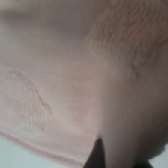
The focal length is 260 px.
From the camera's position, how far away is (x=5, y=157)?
18.5cm

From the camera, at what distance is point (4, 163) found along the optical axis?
7.41 inches

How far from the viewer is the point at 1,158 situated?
18.7 centimetres

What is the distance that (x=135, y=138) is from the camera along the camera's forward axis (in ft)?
0.333

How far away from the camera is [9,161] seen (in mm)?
186
